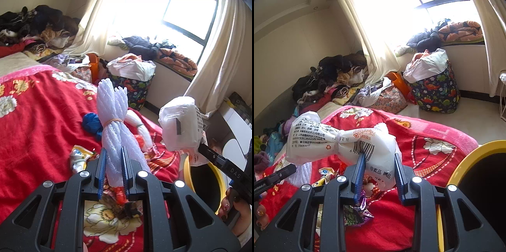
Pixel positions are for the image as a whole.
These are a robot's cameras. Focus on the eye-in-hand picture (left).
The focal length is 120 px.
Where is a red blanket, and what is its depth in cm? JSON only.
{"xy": [25, 136], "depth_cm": 22.2}
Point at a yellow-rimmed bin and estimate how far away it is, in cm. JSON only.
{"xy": [187, 168], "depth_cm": 27.9}
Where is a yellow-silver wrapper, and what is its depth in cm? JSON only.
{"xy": [79, 157], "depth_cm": 21.2}
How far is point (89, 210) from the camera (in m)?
0.161
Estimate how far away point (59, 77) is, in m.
0.485
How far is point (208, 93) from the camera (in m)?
0.960
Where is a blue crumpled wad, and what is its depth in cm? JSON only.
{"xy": [92, 121], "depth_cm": 29.9}
